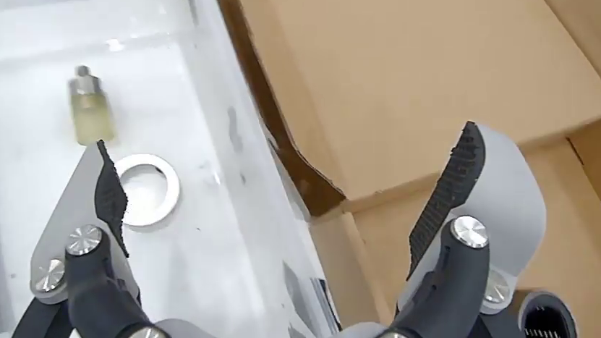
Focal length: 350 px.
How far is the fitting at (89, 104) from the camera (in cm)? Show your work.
True size: about 2.6 cm
Endpoints: (70, 108), (107, 101)
Apparent size = sqrt((107 - 70)^2 + (108 - 101)^2) = 38 px
Distance = focal length * true size / apparent size = 350 * 2.6 / 38 = 23.9 cm
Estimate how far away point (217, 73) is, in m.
0.238
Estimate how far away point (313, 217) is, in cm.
24.5
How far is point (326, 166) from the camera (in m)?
0.215
